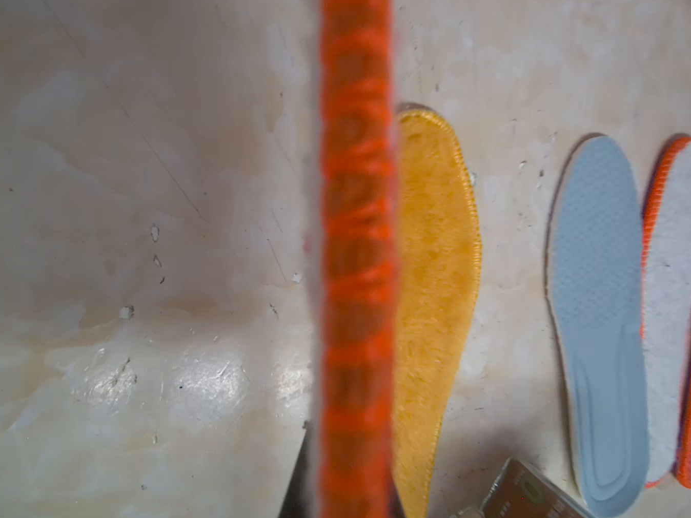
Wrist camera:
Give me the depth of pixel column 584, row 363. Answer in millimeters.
Around 231 millimeters.

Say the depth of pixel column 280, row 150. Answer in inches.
Around 5.8 inches.

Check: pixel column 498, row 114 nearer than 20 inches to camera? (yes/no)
Yes.

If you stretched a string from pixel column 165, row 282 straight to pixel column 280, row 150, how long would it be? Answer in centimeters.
Around 7.0 centimeters.

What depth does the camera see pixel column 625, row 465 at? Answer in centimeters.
Around 25.8 centimeters.

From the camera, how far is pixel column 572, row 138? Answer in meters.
Around 0.208 meters.

